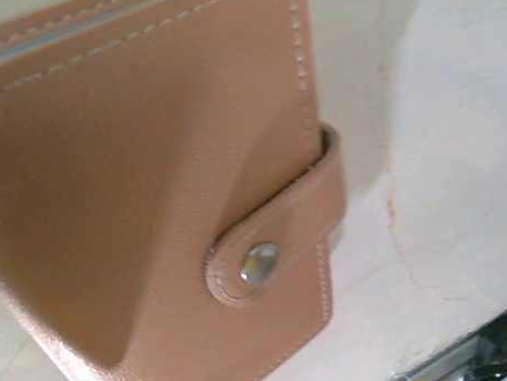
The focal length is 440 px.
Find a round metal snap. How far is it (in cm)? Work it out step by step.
Pixel: (259, 266)
Edge pixels: (249, 284), (270, 242)
Apparent size = sqrt((270 - 249)^2 + (284 - 242)^2) = 47 px
True size ≈ 1.1 cm
Distance from the camera = focal length * true size / apparent size = 440 * 1.1 / 47 = 10.3 cm
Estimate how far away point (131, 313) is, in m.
0.09
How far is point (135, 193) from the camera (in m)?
0.07
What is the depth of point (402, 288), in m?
0.19
